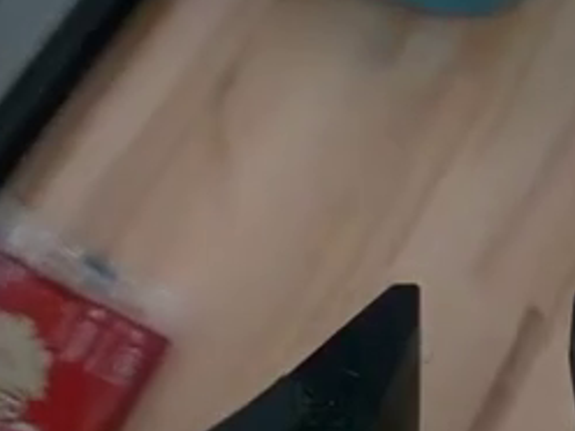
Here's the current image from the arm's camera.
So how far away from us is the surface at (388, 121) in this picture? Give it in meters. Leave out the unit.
0.335
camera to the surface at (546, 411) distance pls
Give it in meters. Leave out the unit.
0.277
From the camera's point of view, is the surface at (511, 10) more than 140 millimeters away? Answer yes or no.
yes
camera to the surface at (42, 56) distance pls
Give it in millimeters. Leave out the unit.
381
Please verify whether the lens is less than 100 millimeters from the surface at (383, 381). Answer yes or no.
yes
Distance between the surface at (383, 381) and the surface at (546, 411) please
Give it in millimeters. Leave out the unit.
228
